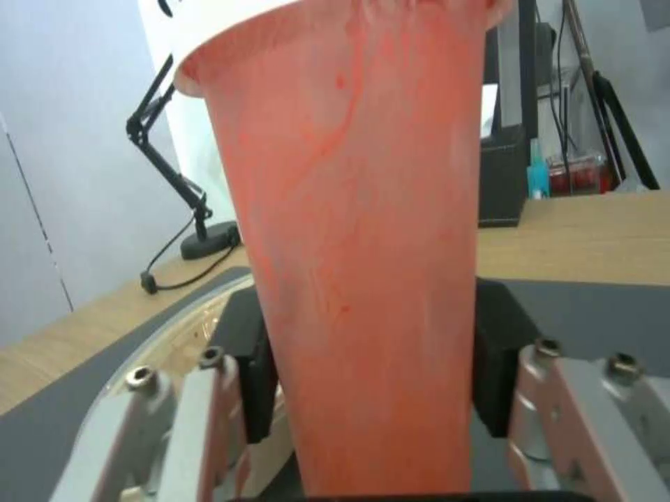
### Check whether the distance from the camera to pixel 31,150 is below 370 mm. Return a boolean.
False

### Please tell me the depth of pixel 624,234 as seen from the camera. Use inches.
15.9

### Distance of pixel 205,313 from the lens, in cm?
29.7

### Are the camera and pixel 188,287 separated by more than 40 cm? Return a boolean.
True

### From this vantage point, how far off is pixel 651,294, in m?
0.296

